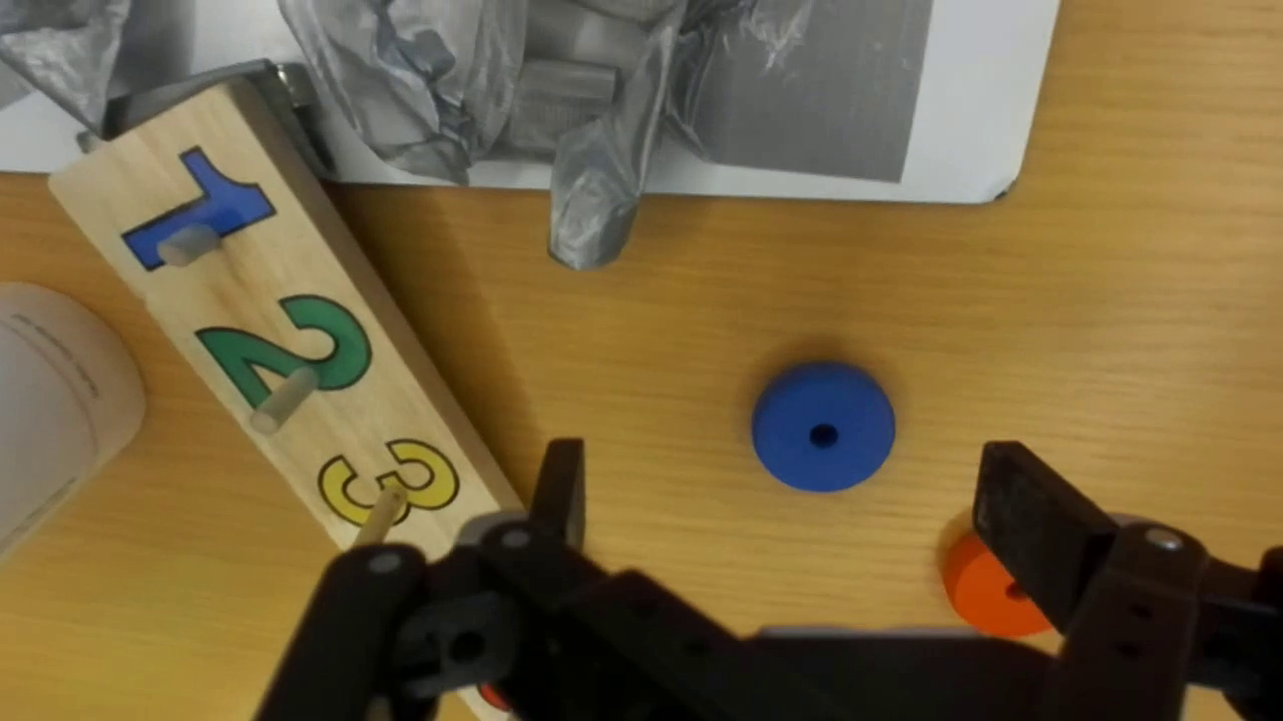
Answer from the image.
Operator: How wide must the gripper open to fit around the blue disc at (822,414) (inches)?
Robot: 1.4 inches
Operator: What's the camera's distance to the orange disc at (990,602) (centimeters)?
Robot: 20.8 centimeters
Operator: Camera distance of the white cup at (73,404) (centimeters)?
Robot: 20.0 centimeters
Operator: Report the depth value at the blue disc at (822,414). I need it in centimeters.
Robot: 19.1 centimeters
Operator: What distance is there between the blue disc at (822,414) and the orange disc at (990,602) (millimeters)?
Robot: 77 millimeters
